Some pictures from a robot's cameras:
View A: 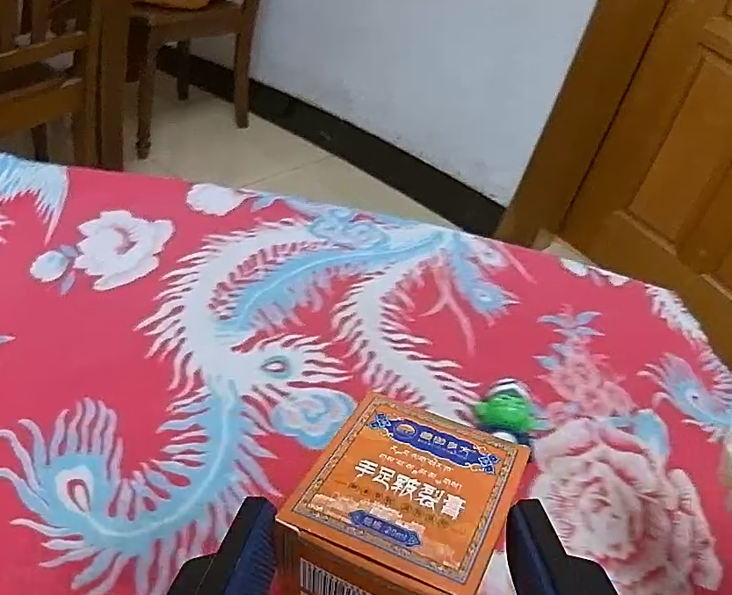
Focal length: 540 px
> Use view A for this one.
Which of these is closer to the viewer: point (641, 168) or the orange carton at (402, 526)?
orange carton at (402, 526)
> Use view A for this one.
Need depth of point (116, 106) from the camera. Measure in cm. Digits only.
115.8
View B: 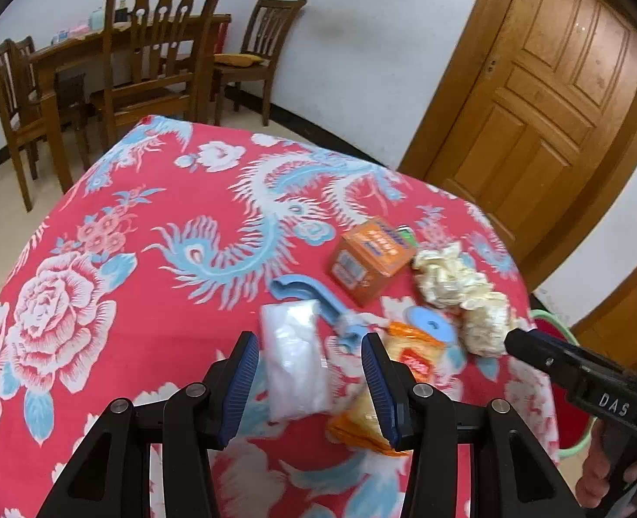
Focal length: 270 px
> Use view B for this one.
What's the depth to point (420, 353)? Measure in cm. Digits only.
16.6
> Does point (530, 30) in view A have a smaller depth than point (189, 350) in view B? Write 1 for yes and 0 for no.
0
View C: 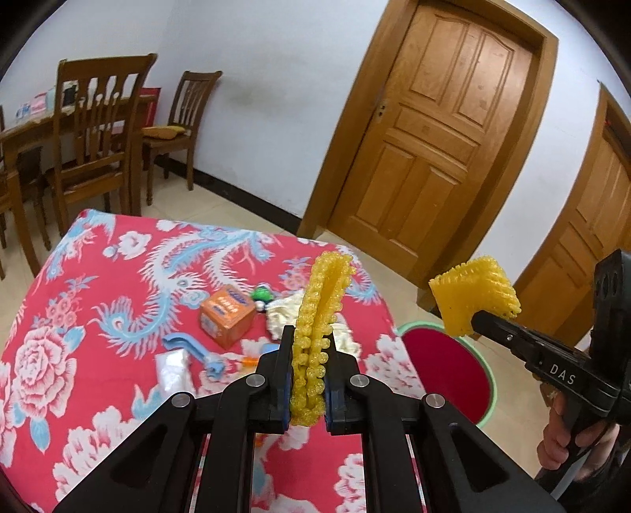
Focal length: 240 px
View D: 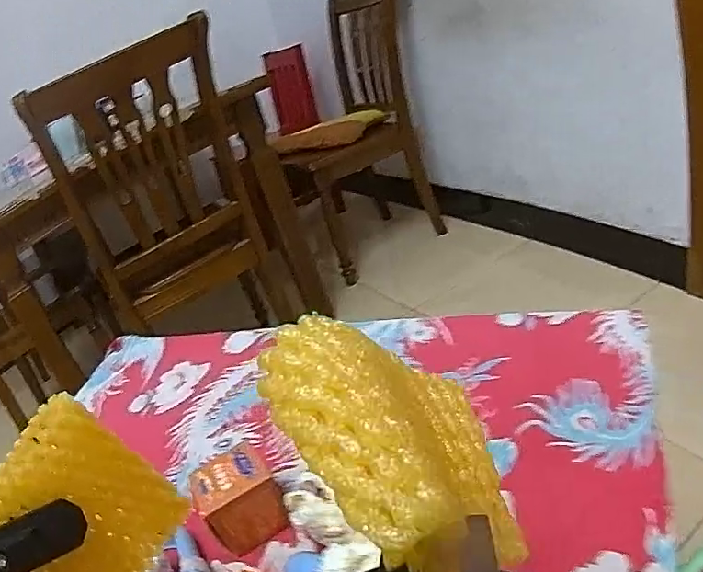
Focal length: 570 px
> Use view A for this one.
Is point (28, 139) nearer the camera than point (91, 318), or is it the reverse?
point (91, 318)
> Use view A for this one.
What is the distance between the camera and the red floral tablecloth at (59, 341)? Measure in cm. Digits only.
23.1
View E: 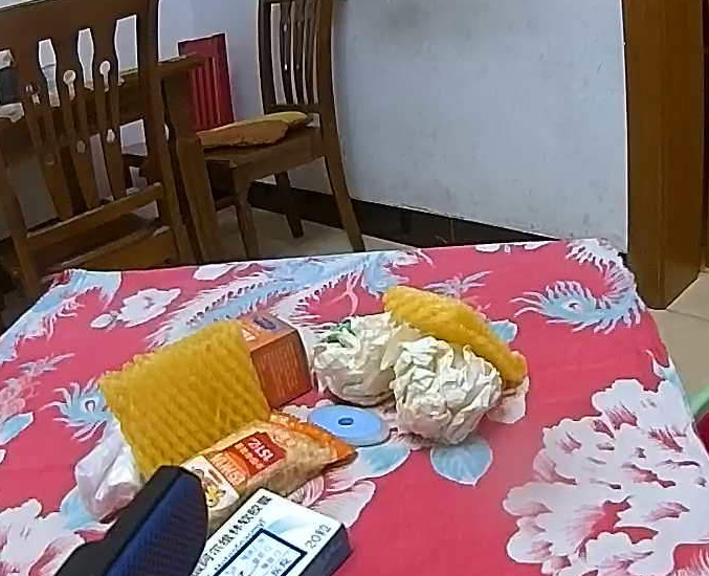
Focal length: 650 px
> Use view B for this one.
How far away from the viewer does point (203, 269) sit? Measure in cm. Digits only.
18.7
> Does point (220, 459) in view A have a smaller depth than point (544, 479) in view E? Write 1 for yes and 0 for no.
1
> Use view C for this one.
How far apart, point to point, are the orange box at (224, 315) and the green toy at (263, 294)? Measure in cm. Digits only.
8.5
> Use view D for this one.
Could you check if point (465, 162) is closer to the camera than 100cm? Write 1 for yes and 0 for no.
0
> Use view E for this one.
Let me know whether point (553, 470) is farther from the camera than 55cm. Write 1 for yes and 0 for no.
0
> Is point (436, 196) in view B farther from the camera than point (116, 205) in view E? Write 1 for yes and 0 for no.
0
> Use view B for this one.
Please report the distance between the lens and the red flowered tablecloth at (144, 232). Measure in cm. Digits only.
19.1
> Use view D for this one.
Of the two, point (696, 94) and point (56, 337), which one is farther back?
point (56, 337)
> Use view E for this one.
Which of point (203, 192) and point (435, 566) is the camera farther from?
point (203, 192)
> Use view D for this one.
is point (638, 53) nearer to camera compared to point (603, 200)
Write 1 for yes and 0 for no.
1
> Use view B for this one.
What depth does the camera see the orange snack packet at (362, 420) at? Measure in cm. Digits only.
12.8
